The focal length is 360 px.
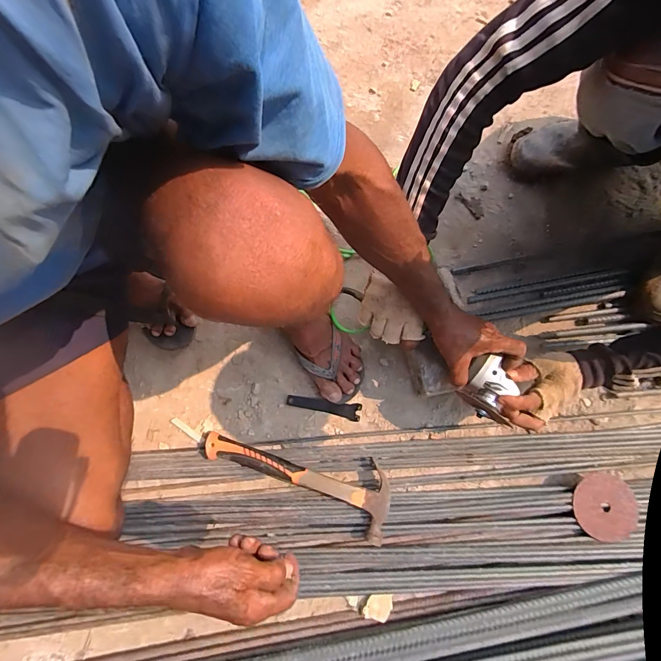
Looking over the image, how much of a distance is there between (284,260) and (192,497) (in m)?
0.596

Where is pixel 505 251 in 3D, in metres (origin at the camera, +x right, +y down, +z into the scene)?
(0.359, -0.162, 0.730)

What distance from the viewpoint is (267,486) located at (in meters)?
0.645

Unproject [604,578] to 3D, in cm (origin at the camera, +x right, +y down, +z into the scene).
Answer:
(43.8, 39.6, 56.8)

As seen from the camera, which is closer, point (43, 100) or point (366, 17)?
point (43, 100)

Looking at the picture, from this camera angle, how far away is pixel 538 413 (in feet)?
1.676

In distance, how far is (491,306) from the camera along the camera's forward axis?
69.8 centimetres

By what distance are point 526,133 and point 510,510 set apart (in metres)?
0.738

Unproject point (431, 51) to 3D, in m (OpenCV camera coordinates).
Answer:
(0.237, -0.655, 0.839)

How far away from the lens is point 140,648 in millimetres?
619

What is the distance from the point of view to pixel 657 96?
362 millimetres

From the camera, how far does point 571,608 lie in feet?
1.834

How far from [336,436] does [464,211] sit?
53.7cm

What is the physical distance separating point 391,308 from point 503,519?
0.416 meters

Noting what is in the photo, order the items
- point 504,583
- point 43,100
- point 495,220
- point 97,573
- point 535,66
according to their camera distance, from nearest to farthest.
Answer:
point 43,100
point 97,573
point 535,66
point 504,583
point 495,220

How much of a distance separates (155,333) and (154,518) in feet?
1.086

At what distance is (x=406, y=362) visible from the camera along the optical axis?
0.660 m

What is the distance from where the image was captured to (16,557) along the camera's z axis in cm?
29.1

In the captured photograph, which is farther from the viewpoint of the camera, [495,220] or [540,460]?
[495,220]

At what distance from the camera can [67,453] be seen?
1.250 ft

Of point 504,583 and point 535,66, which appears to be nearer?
point 535,66

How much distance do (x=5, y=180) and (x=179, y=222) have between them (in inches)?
3.07

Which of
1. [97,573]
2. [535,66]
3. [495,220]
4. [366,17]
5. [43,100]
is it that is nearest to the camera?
[43,100]
